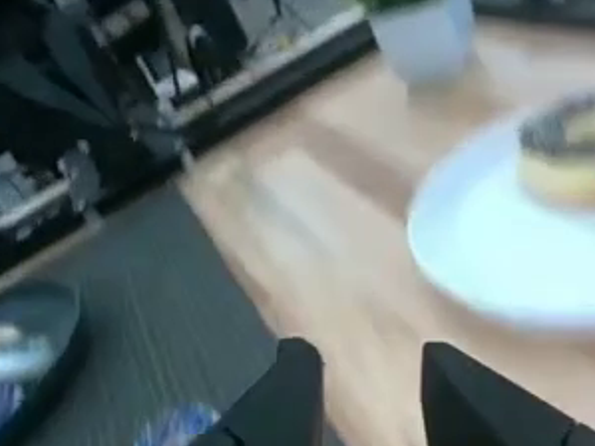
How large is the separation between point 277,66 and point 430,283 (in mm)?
414

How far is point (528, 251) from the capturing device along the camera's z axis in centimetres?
32.4

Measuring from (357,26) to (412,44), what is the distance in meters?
0.188

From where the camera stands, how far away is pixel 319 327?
13.93 inches

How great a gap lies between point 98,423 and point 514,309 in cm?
23.7

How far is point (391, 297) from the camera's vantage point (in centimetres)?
34.7

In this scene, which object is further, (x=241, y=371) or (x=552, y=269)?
(x=241, y=371)

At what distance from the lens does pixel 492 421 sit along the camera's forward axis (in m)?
0.075

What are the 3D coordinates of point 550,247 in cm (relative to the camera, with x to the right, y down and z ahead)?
(12.5, 1.2, 32.0)

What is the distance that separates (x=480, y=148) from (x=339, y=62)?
299mm

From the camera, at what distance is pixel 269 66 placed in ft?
2.309

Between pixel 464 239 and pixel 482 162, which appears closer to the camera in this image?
pixel 464 239

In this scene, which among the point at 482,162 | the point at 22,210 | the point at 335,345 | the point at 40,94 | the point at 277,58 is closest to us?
the point at 335,345

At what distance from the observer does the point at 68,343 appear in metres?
0.415

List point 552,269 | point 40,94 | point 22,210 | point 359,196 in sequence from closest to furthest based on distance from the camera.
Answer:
point 552,269 < point 40,94 < point 359,196 < point 22,210

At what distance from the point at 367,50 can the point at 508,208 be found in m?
0.363

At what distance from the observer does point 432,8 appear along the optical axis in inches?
19.79

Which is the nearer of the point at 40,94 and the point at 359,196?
the point at 40,94

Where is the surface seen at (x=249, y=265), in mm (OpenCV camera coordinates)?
(-32, 29, 437)

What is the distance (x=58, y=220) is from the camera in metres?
0.620

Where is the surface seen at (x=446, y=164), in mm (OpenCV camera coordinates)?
(90, -35, 393)

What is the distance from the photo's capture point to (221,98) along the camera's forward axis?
680 millimetres

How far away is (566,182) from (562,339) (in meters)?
0.094
